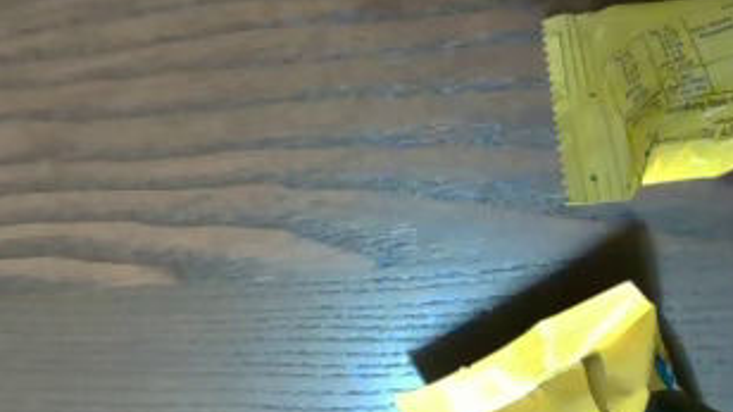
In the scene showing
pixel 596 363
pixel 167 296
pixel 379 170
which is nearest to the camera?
pixel 596 363

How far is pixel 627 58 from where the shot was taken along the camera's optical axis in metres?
0.165

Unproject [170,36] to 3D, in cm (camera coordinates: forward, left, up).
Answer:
(21.2, 5.6, 4.8)

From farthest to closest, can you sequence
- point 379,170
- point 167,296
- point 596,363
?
point 167,296, point 379,170, point 596,363

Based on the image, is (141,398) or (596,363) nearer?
(596,363)

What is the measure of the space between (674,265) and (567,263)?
0.024 metres

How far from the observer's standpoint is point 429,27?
0.639 ft

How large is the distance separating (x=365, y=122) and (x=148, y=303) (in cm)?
8.6

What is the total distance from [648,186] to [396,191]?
0.196 feet

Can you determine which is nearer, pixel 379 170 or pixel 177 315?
pixel 379 170

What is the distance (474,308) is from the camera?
0.205 m

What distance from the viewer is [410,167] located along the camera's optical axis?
7.97 inches

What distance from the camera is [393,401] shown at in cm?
20.0

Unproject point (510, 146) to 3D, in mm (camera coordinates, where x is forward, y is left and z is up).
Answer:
(196, -35, 15)

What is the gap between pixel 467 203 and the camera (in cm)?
20.1

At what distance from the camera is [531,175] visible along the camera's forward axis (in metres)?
0.196

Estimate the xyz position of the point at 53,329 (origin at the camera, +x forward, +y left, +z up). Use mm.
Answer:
(238, 100, -40)

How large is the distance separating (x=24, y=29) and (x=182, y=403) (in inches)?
4.84

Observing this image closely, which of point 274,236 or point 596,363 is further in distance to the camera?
point 274,236

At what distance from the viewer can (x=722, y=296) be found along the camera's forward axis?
7.52 inches

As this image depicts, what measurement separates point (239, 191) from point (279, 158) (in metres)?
0.016

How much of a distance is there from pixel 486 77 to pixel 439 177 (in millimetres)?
28

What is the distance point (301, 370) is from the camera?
8.66 inches
